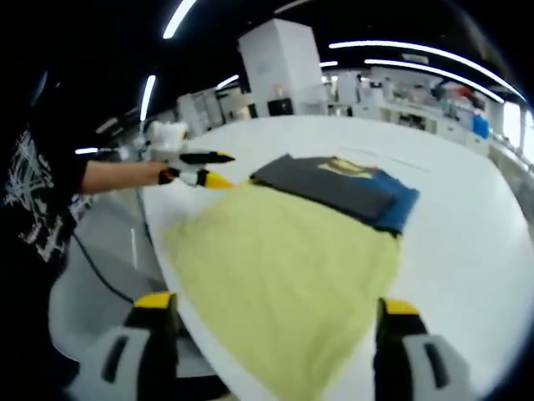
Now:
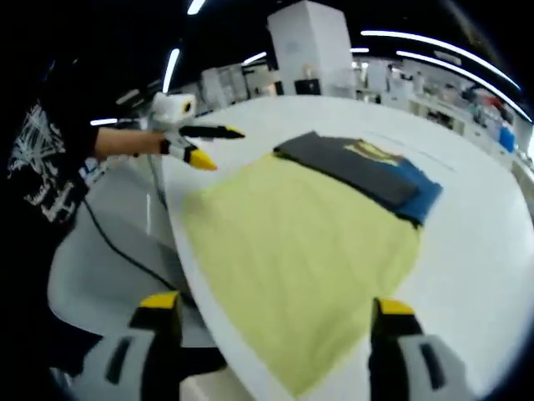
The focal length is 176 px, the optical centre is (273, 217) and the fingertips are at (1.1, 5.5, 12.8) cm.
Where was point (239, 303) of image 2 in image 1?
[229, 329]
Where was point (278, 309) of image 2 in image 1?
[268, 332]
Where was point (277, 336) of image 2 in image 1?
[270, 357]
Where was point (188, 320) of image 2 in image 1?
[184, 351]
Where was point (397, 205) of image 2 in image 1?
[374, 217]
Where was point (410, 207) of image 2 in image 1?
[388, 218]
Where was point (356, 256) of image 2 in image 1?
[338, 274]
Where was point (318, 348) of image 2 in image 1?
[313, 365]
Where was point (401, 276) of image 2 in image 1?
[385, 287]
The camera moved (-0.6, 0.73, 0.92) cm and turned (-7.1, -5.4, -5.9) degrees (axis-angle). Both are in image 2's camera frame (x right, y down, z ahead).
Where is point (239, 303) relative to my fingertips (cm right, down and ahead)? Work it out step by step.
Same point in image 1: (229, 329)
Lens distortion: too large to triangulate
Estimated depth ≈ 16.4 cm
Right of the camera ≈ -3.6 cm
Down from the camera ≈ 8.8 cm
From the fingertips = (right, down, depth) − fingertips = (-3.6, 8.8, 16.4) − (1.1, 5.5, 12.8) = (-4.7, 3.3, 3.6) cm
Between the fingers? no
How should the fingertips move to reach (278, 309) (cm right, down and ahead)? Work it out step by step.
Same point in image 1: (268, 332)
Lens distortion: too large to triangulate
Estimated depth ≈ 15.4 cm
Right of the camera ≈ 0.4 cm
Down from the camera ≈ 8.8 cm
From the fingertips = (right, down, depth) − fingertips = (0.4, 8.8, 15.4) − (1.1, 5.5, 12.8) = (-0.7, 3.3, 2.6) cm
Between the fingers? no
